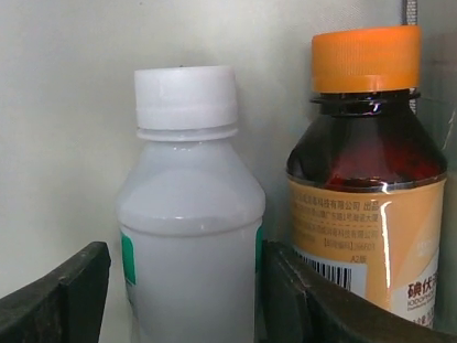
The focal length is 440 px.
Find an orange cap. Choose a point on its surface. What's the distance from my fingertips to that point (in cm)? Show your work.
Where the fingertips would meet: at (183, 249), depth ≈ 14.9 cm
Orange cap: at (359, 61), depth ≈ 11.1 cm
Forward = object depth − fingertip depth = 11.1 − 14.9 = -3.8 cm
Right of the fingertips ≈ 4.7 cm
Down from the fingertips ≈ -5.3 cm
Total distance = √(forward² + right² + down²) = √((-3.8)² + 4.7² + (-5.3)²) = 8.0 cm
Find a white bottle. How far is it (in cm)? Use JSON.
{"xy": [191, 207], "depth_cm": 11.5}
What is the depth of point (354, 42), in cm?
11.1
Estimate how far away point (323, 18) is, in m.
0.145
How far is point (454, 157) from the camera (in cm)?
11.8
